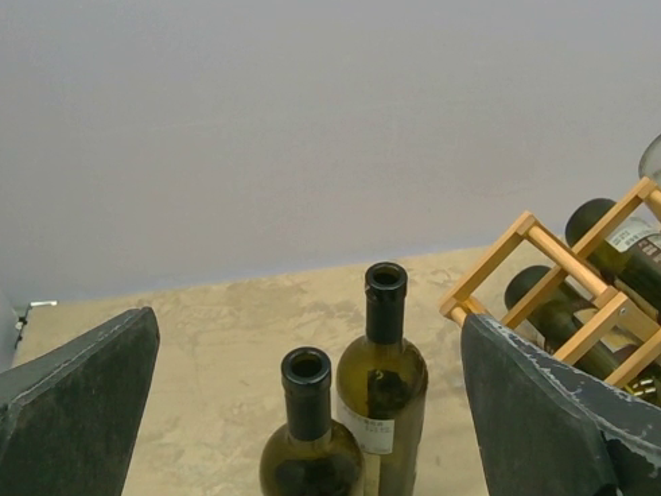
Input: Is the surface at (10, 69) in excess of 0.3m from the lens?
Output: Yes.
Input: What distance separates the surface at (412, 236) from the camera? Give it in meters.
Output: 0.868m.
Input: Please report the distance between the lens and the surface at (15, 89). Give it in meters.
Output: 0.645m.
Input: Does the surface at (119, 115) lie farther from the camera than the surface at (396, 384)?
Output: Yes.
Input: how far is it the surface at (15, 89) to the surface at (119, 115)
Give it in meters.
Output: 0.112m.
